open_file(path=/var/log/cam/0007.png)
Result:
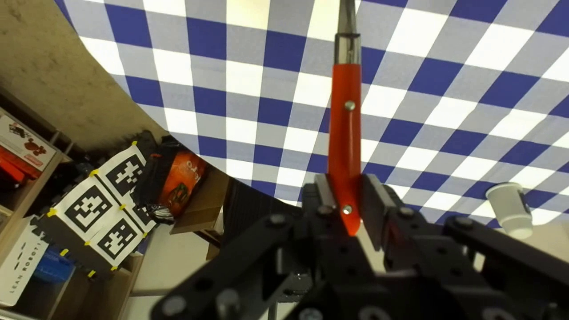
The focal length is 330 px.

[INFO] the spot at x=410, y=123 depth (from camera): 40.1 centimetres
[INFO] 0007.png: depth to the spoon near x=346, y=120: 16.0 centimetres
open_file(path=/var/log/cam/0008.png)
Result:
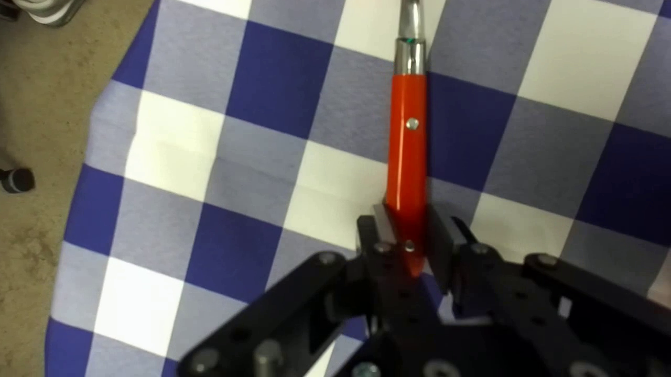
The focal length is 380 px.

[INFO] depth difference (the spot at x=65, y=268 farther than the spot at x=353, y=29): 3.7 centimetres
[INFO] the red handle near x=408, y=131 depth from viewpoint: 16.0 centimetres
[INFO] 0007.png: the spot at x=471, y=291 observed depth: 8.2 centimetres
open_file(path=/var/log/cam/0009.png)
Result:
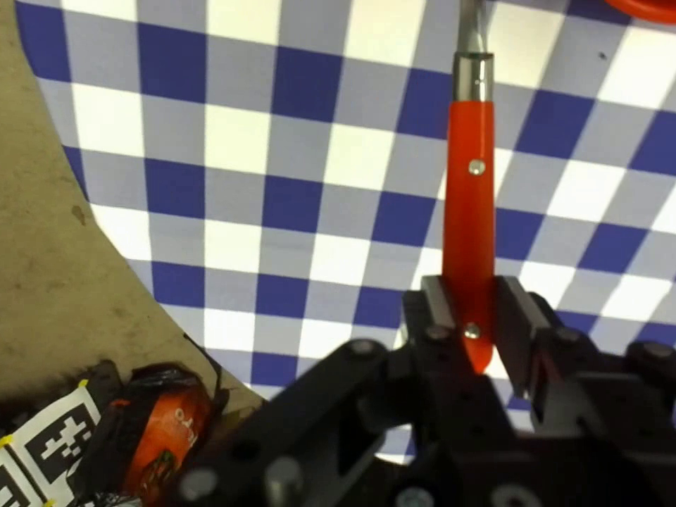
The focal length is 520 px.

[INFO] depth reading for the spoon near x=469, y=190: 15.8 centimetres
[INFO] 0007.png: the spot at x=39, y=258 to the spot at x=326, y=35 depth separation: 116.2 centimetres
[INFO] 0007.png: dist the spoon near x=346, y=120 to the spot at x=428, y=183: 38.1 centimetres
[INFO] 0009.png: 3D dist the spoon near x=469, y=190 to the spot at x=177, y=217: 28.1 centimetres
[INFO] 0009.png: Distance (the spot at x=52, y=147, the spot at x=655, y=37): 120.5 centimetres
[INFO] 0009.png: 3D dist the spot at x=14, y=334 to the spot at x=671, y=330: 165.5 centimetres
